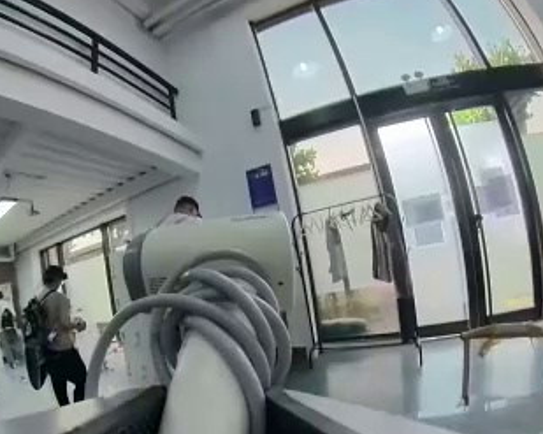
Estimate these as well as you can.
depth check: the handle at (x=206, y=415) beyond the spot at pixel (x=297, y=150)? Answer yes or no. no
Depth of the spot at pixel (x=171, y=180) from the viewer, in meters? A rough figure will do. 3.24 m
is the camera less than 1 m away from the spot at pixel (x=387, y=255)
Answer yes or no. no
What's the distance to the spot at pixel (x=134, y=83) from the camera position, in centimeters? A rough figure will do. 271 cm
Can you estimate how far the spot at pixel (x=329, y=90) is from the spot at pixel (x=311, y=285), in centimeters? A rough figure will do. 219 cm
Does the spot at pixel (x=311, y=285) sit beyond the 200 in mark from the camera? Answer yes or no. no
